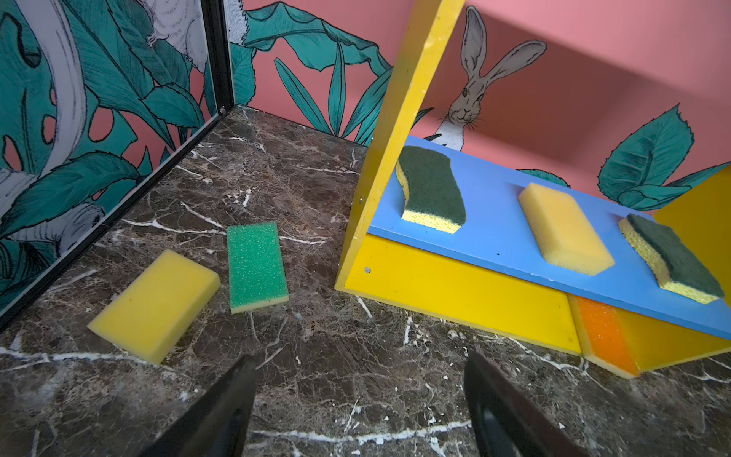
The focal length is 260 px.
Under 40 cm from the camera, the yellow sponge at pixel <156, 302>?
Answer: Yes
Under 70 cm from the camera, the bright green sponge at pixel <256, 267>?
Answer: Yes
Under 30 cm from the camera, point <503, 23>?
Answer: No
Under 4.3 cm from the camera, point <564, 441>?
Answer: No
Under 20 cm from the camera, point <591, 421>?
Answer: No
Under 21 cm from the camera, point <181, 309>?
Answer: No
